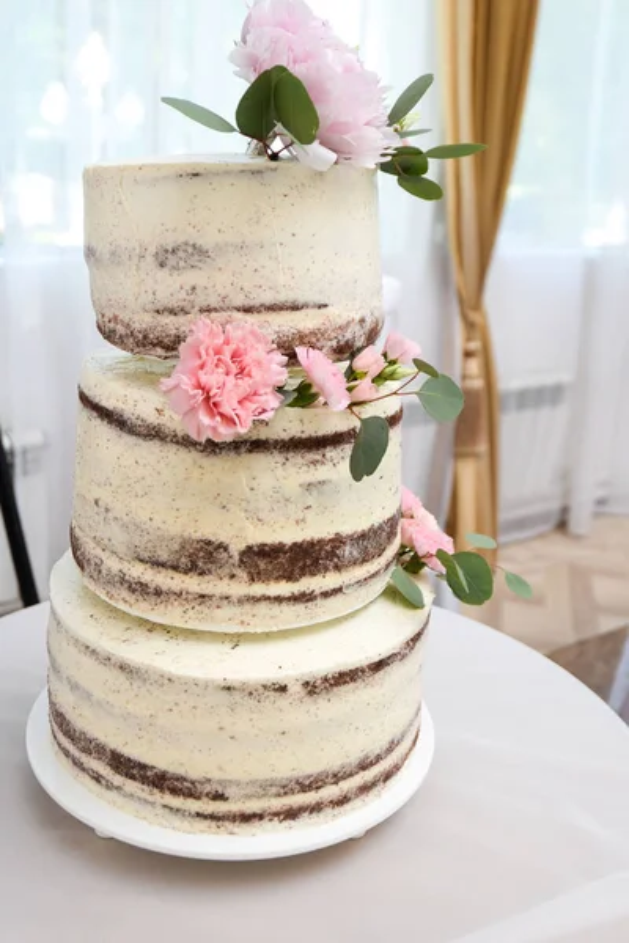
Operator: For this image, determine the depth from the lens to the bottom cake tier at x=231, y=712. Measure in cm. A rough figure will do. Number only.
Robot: 88
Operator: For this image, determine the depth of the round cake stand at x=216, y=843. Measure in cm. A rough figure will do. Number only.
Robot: 89
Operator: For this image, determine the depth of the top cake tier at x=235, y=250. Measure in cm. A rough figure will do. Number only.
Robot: 84
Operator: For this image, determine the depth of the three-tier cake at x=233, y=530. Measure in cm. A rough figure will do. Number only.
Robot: 86
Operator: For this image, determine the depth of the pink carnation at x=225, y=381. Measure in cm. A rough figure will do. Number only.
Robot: 81
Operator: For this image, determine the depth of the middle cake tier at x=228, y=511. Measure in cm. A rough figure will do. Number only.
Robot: 86
